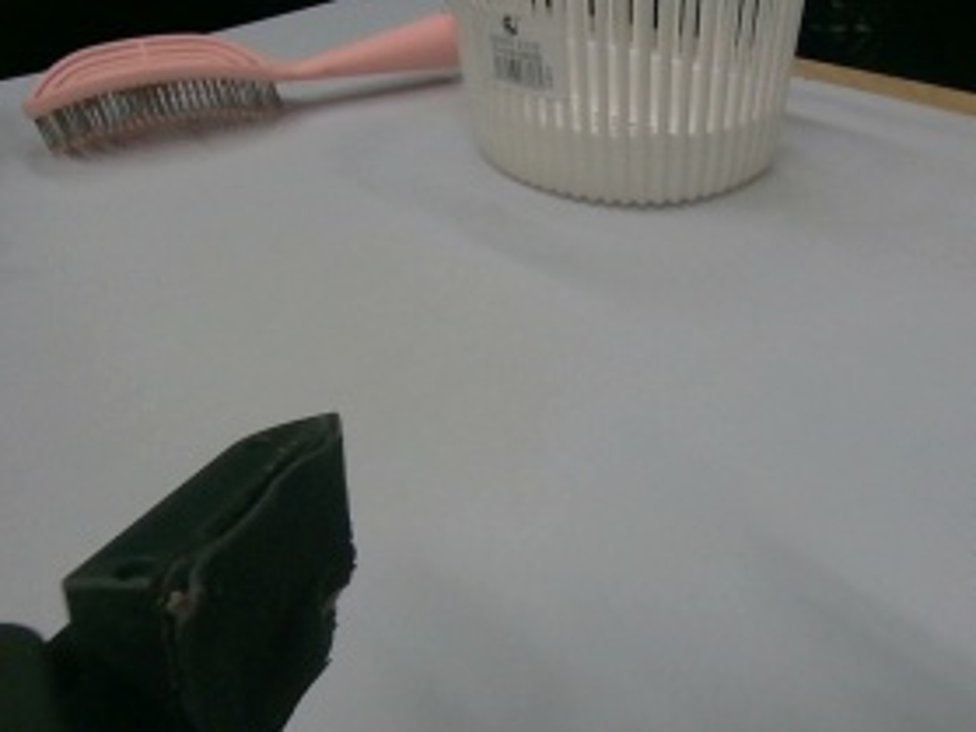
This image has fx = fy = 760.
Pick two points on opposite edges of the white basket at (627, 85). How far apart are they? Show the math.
Real size ≈ 13.3 cm
Opposite edges: (470, 98), (781, 98)
Size in the image = 781 − 470 = 311 px
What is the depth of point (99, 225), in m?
0.325
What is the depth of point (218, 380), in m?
0.242
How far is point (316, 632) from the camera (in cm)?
8.1
